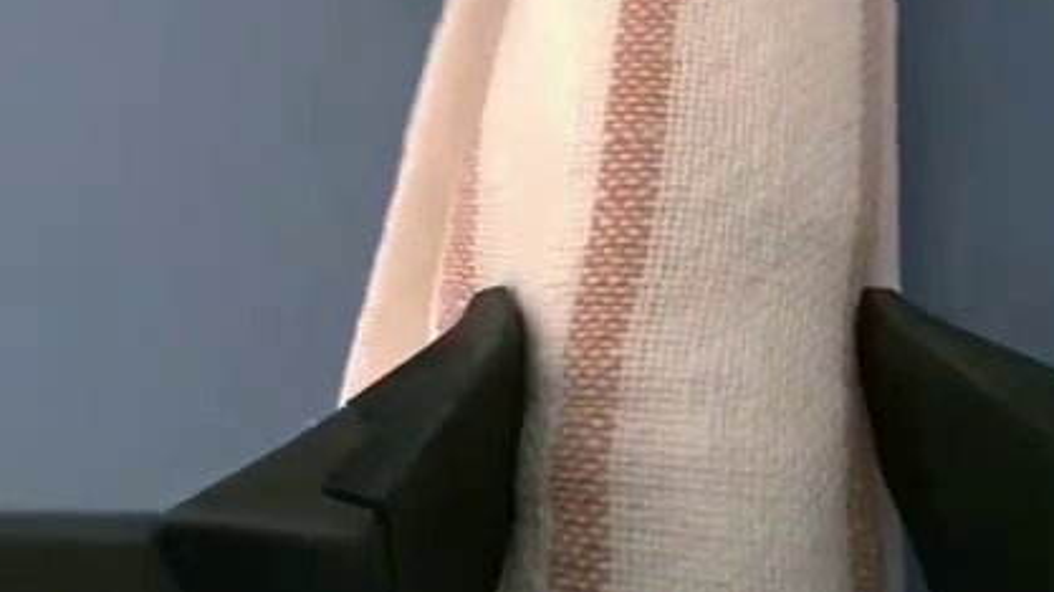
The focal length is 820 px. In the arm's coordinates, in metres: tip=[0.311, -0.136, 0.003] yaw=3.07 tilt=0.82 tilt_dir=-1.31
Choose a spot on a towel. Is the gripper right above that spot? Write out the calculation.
Towel: pixel (678, 120)
Spot straight below the gripper: (686, 348)
Gap right in the image ≈ 0.005 m
Gap up in the image ≈ 0.024 m
Image right, in the arm's axes = (cos(yaw), sin(yaw)) = (cos(3.07), sin(3.07)) = (-0.997, 0.072)
Image up, in the arm's axes = (-sin(yaw), cos(yaw)) = (-0.072, -0.997)
Move = gap right × image right + gap up × image up = 0.005 × (-0.997, 0.072) + 0.024 × (-0.072, -0.997) = (-0.007, -0.024) m
New position = tip + move = (0.311, -0.136) + (-0.007, -0.024) = (0.304, -0.160) m
Distance to move = √((-0.007)² + (-0.024)²) = 0.025 m
Lined up (within 0.02 m)? 0.025 ≥ 0.02, so no
